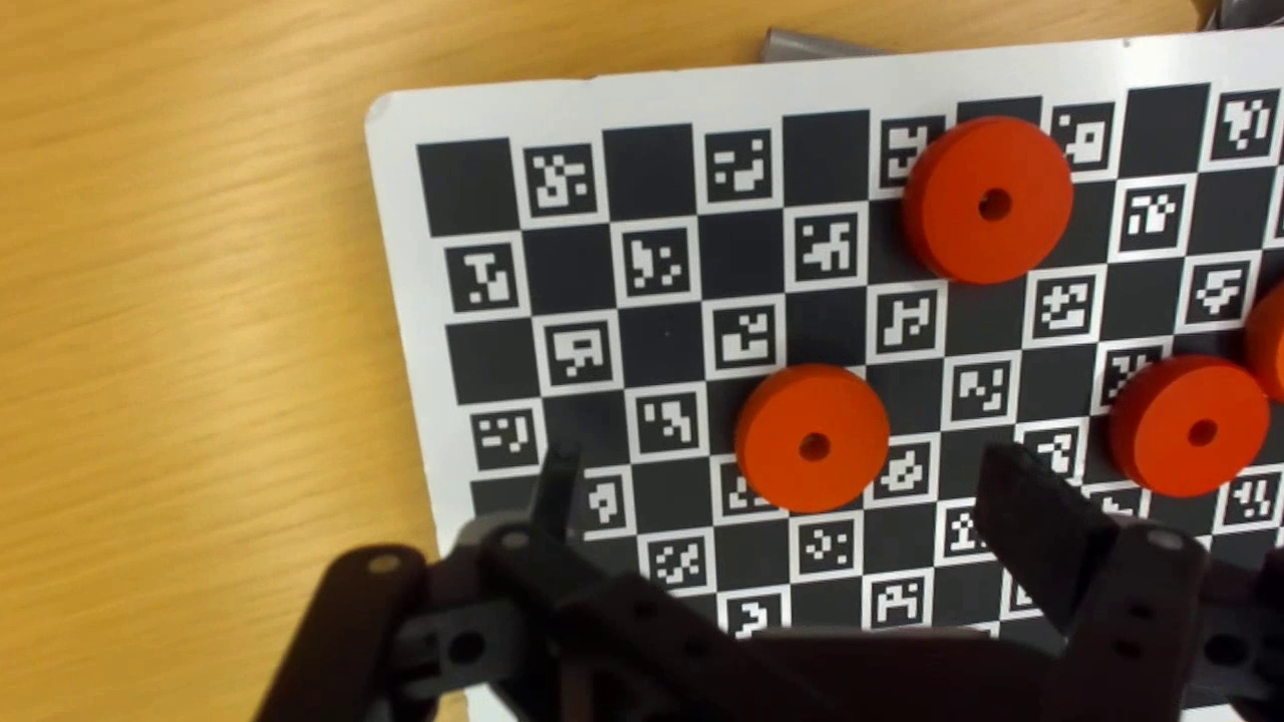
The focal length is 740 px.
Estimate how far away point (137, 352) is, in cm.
18.4
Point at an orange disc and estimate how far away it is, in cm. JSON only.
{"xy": [814, 429], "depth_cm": 17.4}
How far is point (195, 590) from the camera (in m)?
0.199
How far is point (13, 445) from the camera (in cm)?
18.7
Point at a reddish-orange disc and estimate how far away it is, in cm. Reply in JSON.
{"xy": [1192, 412], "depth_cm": 18.2}
